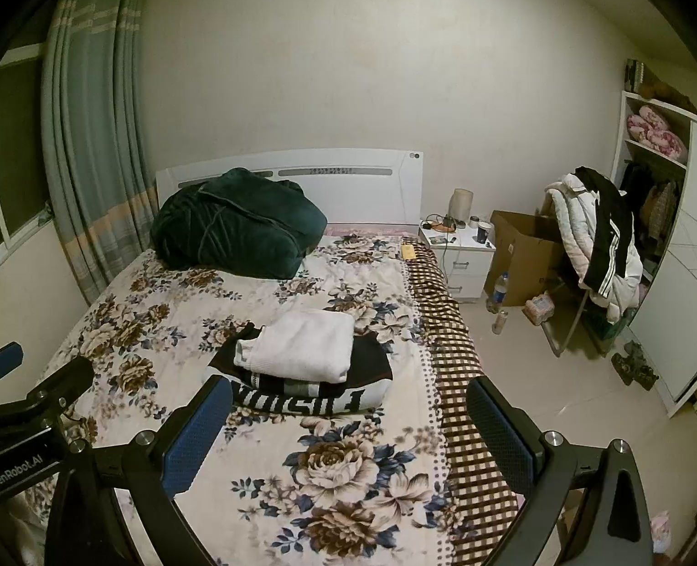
Q: Looking from the camera, how much further away is the spot at (536, 211) than the spot at (339, 465) (mm)? Just the number.
A: 1417
Q: i need the depth for the spot at (310, 314)
[mm] Just the number.
A: 936
Q: At what distance from the camera does the spot at (373, 341) appear (mm)? Just the number.
A: 972
Q: What distance separates the spot at (399, 139) from the camera (mm)? Just the number.
A: 1753
Q: Tell me the distance from the viewpoint to the spot at (537, 211). [mm] Just the number.
A: 2045
Q: The spot at (457, 337) is less than 500 millimetres from camera, true?
A: Nope.
